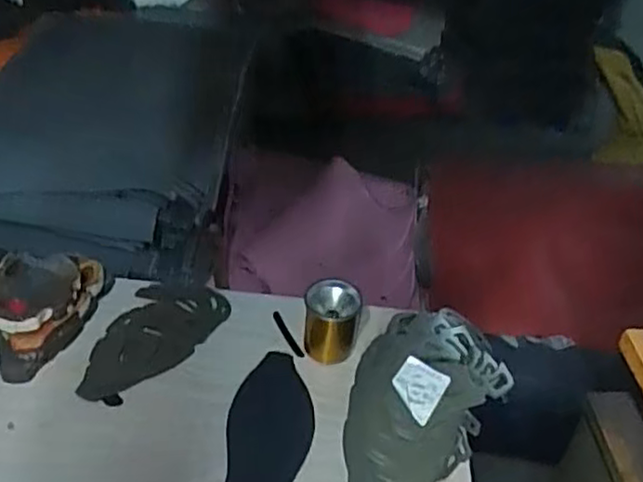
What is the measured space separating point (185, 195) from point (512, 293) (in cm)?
93.7

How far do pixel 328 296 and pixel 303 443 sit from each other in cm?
19.7

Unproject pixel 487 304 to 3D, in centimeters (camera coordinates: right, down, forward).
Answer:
(46.7, 17.8, 188.2)

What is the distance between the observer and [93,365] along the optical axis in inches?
34.69

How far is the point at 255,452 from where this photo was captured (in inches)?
32.01

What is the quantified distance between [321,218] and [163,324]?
98.8cm

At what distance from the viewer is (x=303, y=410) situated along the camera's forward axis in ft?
2.825

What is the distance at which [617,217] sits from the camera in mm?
1760

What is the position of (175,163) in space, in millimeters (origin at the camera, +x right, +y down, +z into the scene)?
(-324, -171, 1504)

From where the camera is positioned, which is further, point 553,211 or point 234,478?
point 553,211

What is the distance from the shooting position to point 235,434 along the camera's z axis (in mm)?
833

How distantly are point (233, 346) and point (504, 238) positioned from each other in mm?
1128

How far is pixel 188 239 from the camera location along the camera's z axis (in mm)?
1649

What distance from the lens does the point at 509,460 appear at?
64.39 inches

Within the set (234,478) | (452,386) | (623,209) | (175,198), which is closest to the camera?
(452,386)

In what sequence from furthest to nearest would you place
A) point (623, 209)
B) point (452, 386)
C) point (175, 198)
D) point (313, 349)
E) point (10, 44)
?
point (10, 44)
point (623, 209)
point (175, 198)
point (313, 349)
point (452, 386)

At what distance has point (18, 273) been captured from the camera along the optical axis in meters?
0.916

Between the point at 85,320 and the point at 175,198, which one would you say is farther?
the point at 175,198

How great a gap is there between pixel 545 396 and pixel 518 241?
456 millimetres

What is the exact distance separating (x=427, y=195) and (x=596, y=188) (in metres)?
0.460

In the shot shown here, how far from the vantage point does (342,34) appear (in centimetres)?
235.2

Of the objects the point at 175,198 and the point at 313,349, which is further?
the point at 175,198

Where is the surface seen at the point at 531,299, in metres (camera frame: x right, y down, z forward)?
(0.582, 0.163, 1.855)
